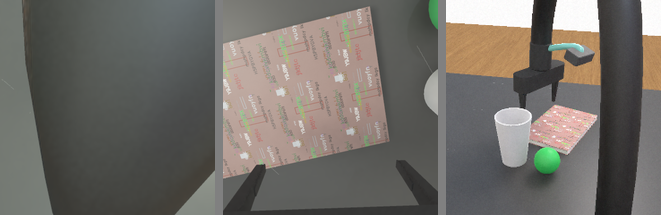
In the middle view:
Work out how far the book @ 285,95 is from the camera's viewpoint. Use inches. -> 8
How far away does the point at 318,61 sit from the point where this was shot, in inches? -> 8
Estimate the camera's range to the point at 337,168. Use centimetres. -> 26
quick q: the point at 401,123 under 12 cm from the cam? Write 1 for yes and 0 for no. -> 0
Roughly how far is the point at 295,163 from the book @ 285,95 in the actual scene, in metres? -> 0.09
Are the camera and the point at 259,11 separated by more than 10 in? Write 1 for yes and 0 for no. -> 0
